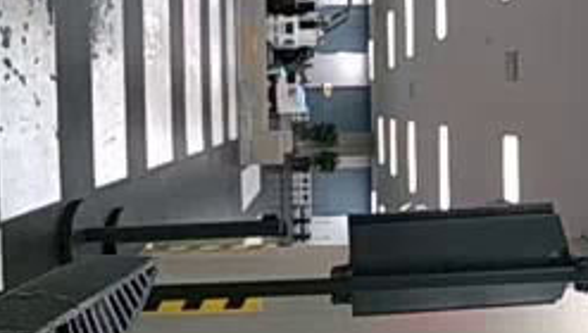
The camera is separated from point (453, 44) by 6.10 m.
The straight-line distance between point (539, 153) and point (553, 53) is 0.77 m.
Point (539, 153) sits 3.72 m from the camera.
